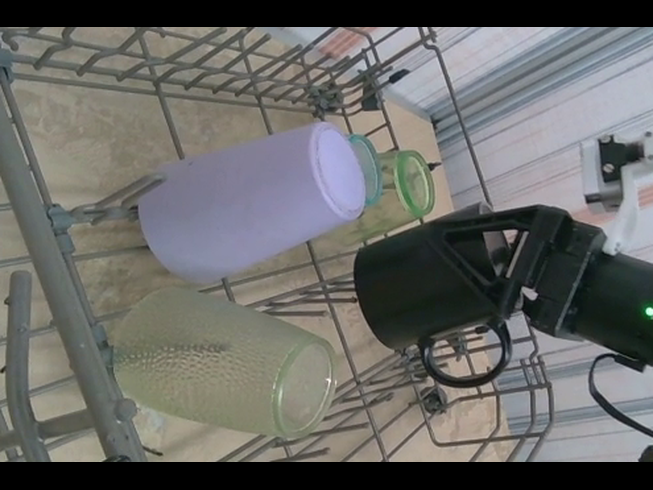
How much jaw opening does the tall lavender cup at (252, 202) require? 7.0 cm.
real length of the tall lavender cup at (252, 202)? 14.5 cm.
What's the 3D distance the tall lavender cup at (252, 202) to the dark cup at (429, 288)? 12.0 cm.
